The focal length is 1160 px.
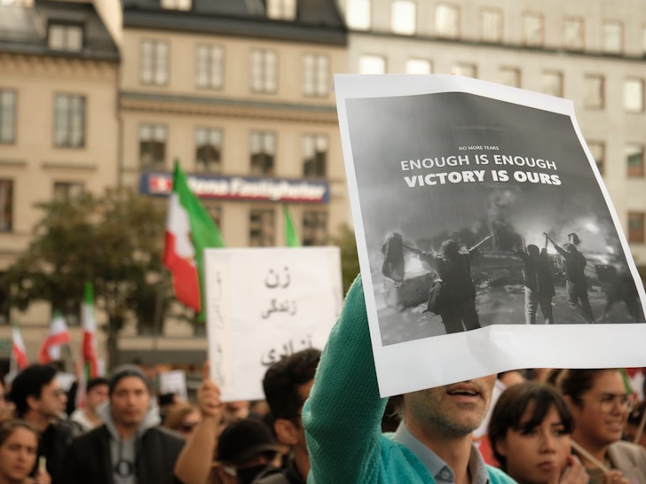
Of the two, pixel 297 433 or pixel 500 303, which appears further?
pixel 297 433

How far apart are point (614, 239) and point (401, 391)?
2.14 ft

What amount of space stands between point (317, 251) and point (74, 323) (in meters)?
38.0

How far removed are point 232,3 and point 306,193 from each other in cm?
855

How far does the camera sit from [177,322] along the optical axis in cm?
4564

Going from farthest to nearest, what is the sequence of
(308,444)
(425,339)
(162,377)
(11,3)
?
(11,3) → (162,377) → (308,444) → (425,339)

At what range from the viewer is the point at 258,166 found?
158 ft

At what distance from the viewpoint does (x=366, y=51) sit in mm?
49591

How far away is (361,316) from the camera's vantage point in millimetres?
2394

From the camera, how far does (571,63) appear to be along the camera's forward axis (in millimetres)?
53025

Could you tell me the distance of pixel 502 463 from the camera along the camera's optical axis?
4.49 m

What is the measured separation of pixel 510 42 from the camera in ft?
171

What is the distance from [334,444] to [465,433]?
0.43 metres

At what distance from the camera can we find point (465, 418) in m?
2.74

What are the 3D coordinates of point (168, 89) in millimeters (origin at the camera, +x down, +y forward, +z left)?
(-6132, 46917, 6237)

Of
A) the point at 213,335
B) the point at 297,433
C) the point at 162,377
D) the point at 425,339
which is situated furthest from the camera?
the point at 162,377

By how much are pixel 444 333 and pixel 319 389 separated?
44 centimetres

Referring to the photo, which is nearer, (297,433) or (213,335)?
(297,433)

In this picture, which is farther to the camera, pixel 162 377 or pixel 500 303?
pixel 162 377

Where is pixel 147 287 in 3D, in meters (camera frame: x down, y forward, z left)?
(1.51, 38.48, 5.79)

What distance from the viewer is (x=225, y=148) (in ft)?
156

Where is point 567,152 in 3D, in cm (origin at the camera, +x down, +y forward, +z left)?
(-20, 253, -53)

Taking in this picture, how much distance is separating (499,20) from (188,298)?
4372 centimetres
